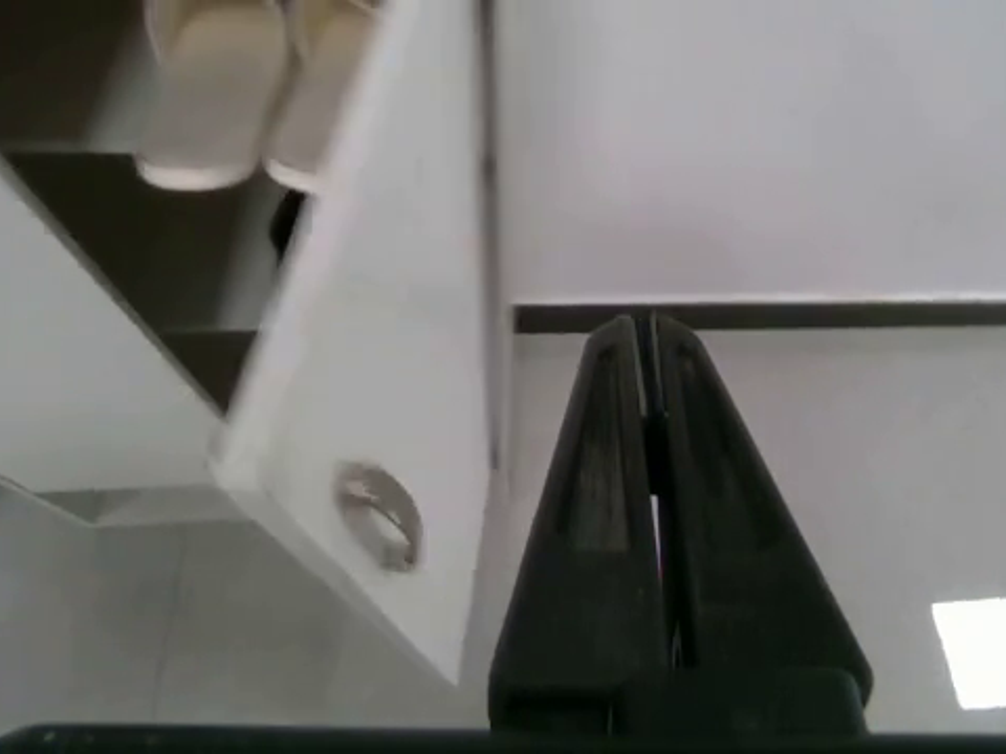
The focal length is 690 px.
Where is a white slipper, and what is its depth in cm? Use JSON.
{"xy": [216, 38], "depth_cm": 49.5}
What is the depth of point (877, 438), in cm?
105.6
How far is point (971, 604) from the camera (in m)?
0.981
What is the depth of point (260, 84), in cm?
48.2
